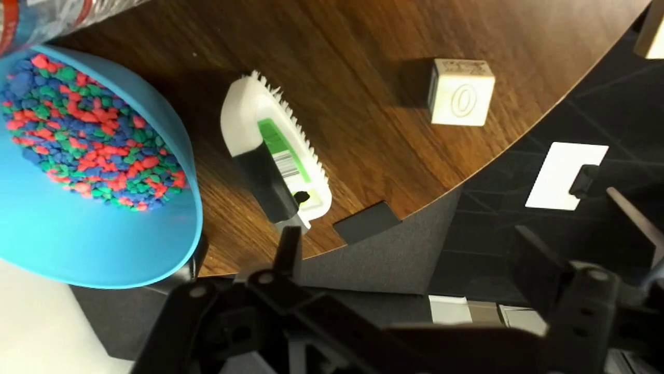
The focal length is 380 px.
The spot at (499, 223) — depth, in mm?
I'd say 1621mm.

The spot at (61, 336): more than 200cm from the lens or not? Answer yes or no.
No

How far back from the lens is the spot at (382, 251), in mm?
Roughly 1205mm.

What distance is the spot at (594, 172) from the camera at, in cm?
Maybe 143.9cm.

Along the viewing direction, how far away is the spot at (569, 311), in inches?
The spot at (569, 311) sits about 3.6in away.

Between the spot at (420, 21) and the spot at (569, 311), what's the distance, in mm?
approx 180mm

